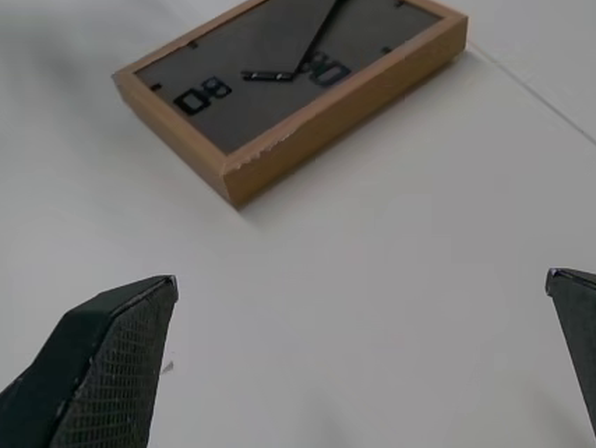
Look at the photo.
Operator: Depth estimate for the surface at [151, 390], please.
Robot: 8.9 cm
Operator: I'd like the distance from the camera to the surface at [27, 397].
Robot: 6.2 cm
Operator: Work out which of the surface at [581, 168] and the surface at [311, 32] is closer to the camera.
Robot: the surface at [581, 168]
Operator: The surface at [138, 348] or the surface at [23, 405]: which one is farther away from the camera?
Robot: the surface at [138, 348]
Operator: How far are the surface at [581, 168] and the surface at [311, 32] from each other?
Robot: 15.4 cm
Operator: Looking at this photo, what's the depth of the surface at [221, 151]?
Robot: 25.3 cm
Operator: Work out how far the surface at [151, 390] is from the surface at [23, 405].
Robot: 3.0 cm
